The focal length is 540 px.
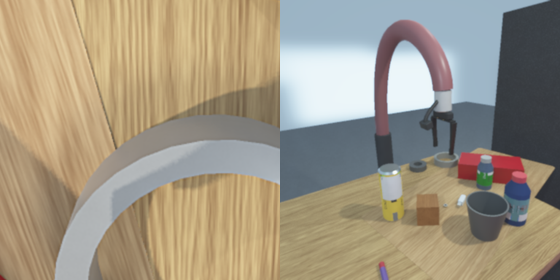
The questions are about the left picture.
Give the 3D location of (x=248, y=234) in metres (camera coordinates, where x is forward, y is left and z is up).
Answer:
(0.178, -0.036, -0.032)

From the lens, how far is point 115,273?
184mm

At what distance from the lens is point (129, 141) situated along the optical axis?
0.545 ft

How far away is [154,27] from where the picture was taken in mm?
157

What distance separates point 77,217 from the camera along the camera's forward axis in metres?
0.150

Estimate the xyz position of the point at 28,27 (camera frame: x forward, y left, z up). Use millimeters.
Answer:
(158, 32, 33)

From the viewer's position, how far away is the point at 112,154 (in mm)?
167

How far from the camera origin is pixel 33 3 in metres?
0.156

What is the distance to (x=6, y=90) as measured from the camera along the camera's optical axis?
16.5 cm

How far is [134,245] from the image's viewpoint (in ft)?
0.590

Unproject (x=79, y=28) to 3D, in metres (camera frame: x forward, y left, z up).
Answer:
(0.158, 0.018, 0.032)

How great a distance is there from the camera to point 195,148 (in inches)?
5.61
